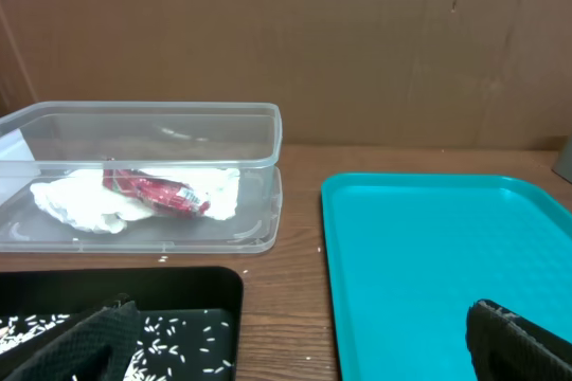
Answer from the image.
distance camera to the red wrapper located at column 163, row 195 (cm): 33.8
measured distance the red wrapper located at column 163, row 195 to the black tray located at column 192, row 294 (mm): 107
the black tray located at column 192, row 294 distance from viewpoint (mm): 288
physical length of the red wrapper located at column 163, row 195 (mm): 100
